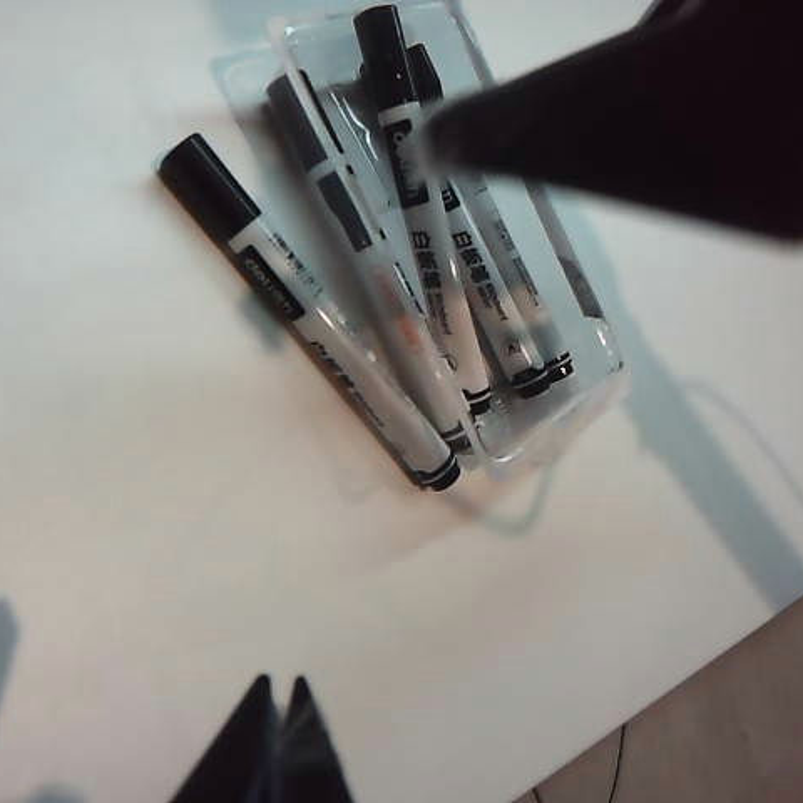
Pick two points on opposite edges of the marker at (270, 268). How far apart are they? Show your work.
Physical span ≈ 14.2 cm
Edge pixels: (174, 149), (446, 487)
Span in pixels = sqrt((446 - 174)^2 + (487 - 149)^2) = 434 px
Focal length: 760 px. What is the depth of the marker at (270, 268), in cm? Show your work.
Depth = focal length * physical span / span in pixels = 760 * 14.2 / 434 = 24.9 cm
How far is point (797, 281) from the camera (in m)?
0.502
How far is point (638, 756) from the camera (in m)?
1.434
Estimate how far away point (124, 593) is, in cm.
20.8
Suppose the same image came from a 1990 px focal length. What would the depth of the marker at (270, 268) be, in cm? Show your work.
Depth = focal length * physical span / span in pixels = 1990 * 14.2 / 434 = 65.1 cm
